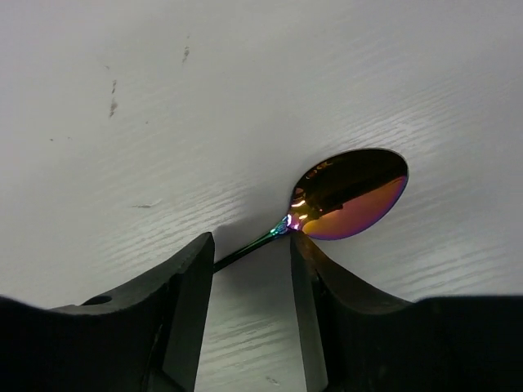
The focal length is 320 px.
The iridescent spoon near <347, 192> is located 4.8cm from the end effector's fingertips.
